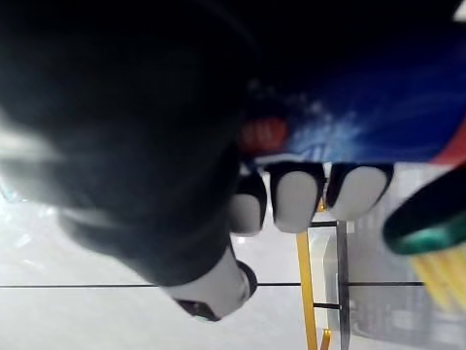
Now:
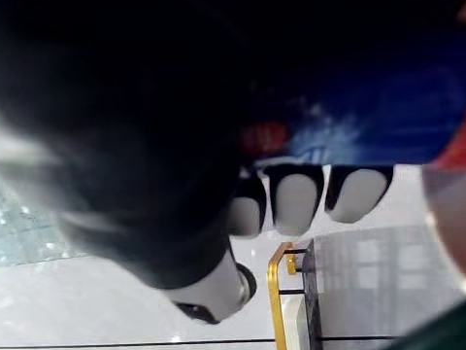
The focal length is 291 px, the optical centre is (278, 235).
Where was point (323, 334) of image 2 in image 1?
[350, 279]
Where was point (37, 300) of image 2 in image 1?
[54, 239]
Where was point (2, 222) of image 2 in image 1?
hidden
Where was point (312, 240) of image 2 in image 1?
hidden
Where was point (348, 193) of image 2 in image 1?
on the gripper
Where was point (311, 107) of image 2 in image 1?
on the gripper
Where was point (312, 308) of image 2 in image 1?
[341, 247]
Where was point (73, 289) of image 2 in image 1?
hidden
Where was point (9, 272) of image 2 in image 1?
[23, 210]
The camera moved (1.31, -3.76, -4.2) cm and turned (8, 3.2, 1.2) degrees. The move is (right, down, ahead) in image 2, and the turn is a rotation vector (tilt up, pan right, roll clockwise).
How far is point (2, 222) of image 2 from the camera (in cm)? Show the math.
Same point in image 1: hidden, so can't triangulate
Depth ≈ 54.3 cm
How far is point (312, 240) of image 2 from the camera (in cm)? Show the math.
Same point in image 1: hidden, so can't triangulate
Depth ≈ 43.9 cm
